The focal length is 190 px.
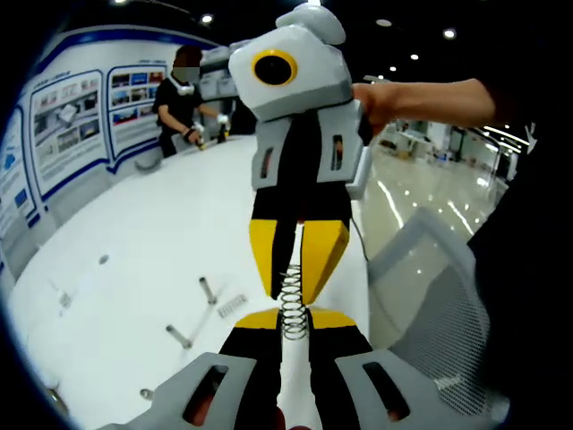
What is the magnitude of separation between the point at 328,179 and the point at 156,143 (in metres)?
2.719

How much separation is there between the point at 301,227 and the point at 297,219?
1.075 ft

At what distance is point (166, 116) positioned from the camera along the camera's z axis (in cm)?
99.1

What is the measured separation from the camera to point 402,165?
3.980m

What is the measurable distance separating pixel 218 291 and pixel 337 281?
0.204 metres

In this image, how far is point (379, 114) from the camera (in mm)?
149

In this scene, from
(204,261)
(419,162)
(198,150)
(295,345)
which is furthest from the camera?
(419,162)

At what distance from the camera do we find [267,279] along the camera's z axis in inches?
4.16

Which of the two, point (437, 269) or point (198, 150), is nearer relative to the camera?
point (437, 269)

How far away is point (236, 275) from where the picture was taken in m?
0.319

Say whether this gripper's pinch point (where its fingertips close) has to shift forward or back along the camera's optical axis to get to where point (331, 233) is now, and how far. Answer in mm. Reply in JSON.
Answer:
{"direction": "back", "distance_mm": 23}

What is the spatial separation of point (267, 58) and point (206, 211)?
1.553 feet

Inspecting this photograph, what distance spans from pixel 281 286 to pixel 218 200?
1.630ft

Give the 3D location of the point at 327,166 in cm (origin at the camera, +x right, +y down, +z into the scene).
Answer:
(2.1, -3.0, 10.4)

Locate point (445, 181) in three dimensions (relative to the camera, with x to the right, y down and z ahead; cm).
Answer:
(375.2, -91.5, 337.2)

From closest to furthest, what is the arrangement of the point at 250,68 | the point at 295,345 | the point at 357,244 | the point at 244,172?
the point at 250,68
the point at 295,345
the point at 357,244
the point at 244,172

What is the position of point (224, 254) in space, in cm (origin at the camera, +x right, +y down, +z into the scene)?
(-13.1, 7.1, 36.0)

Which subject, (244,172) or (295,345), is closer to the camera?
(295,345)

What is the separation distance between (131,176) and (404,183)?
3.736 metres

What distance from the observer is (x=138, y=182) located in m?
0.709

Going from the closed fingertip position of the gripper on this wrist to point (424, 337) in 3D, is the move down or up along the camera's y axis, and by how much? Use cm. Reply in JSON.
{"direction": "down", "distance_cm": 10.6}

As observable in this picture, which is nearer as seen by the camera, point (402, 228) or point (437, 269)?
point (437, 269)

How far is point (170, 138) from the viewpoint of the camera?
1.135 m

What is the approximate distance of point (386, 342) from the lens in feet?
0.722

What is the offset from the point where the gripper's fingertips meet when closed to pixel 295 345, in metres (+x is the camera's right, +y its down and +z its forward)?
(0.004, 0.113, 0.102)

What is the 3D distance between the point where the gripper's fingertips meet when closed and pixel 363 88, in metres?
0.189

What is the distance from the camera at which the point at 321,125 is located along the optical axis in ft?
0.371
